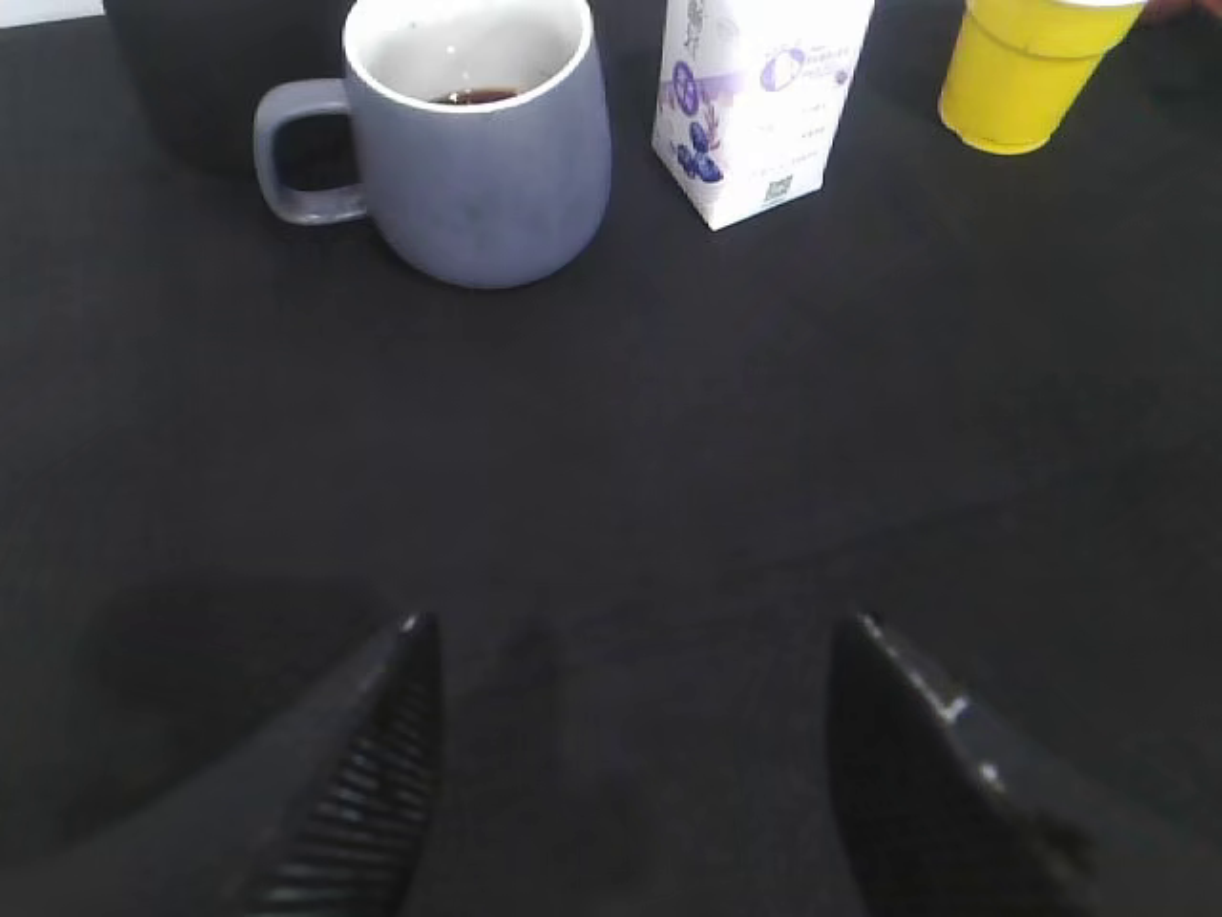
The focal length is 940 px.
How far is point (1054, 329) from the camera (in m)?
0.335
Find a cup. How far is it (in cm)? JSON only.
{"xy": [478, 182], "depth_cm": 29.4}
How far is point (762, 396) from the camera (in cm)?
31.9
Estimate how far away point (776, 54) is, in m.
0.298
